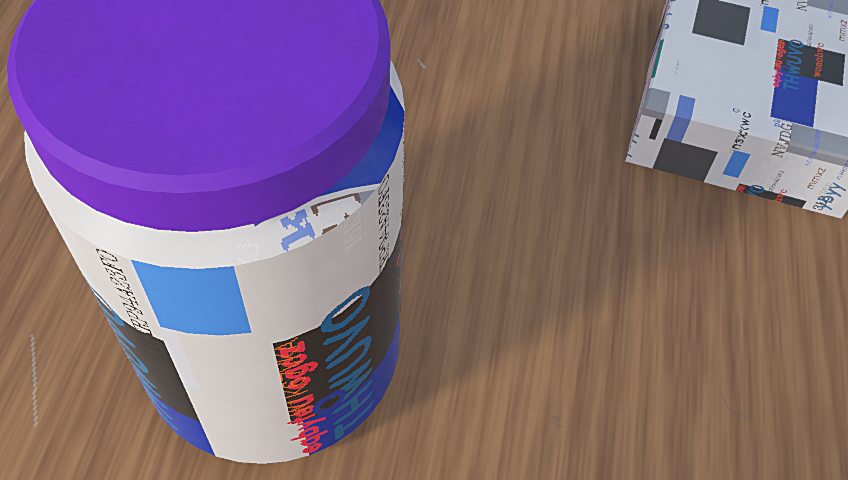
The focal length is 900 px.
**How much distance lies between the jar near column 228, row 203 and the point at column 230, row 383, point to point in millimeters? A rough figure will do.**
62

**How much distance lies between the point at column 674, row 49 and the point at column 491, row 124, point to point in millimeters? A rough figure will do.**
65

**How much distance lies between the point at column 663, row 62 and the point at column 806, row 408, point to point in millimeters? A rough figure will do.**
115

**How much distance lies between the point at column 97, row 34 and the point at column 294, row 343, point to point in millimeters? A rough figure will do.**
71

**Which one is deeper in the image, the jar near column 228, row 203 or the point at column 663, row 62?**
point at column 663, row 62

**distance from camera to the point at column 294, row 343 in millimeters? A rough figure will do.**
186

